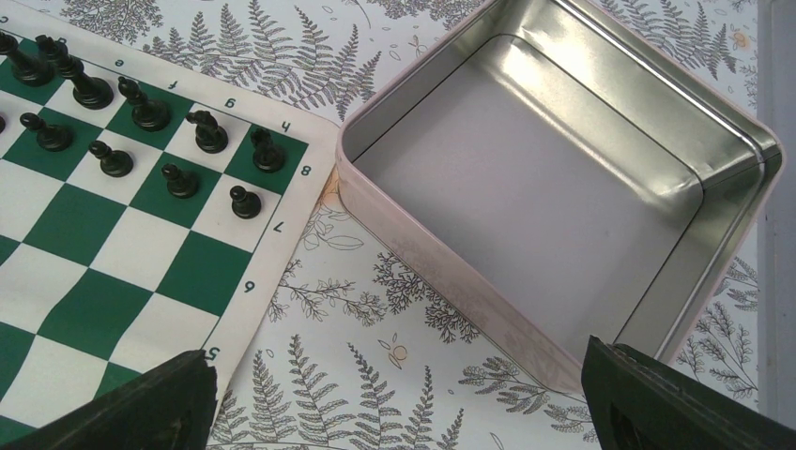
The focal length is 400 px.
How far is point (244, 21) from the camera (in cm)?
26.9
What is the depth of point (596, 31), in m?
0.25
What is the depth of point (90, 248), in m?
0.21
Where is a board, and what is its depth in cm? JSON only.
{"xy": [142, 272], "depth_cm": 21.0}
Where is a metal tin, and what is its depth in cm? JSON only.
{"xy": [557, 173], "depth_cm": 26.1}
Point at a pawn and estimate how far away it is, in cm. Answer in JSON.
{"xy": [114, 158], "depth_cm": 21.8}
